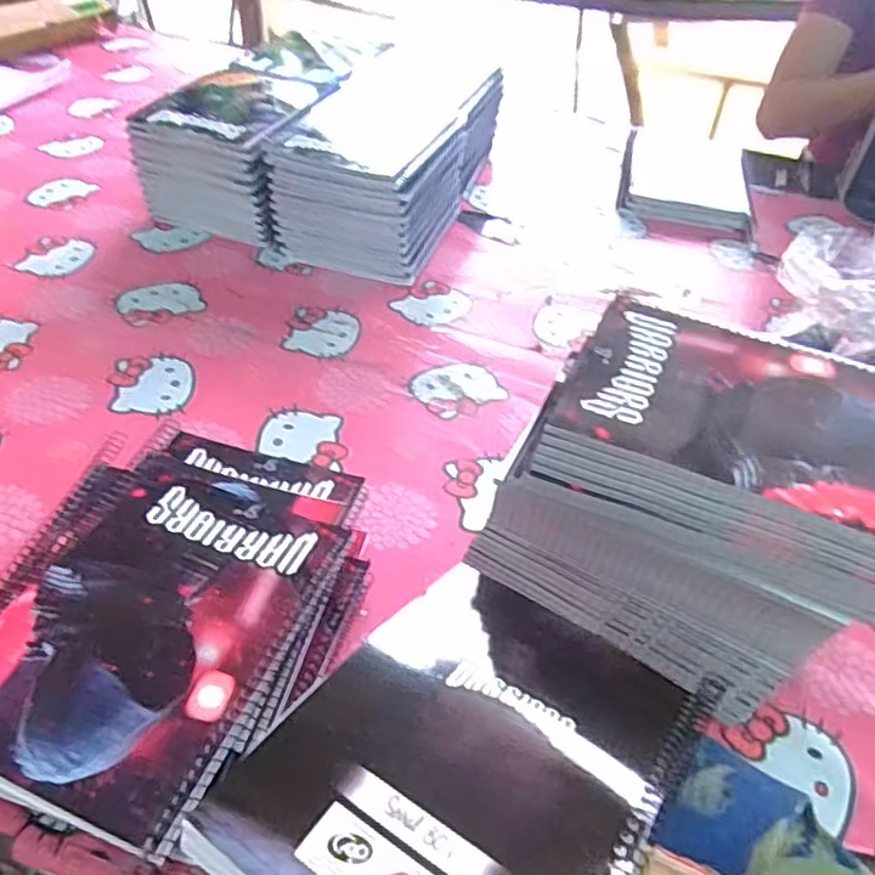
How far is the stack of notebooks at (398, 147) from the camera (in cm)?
87.8
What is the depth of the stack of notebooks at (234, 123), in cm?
85.4
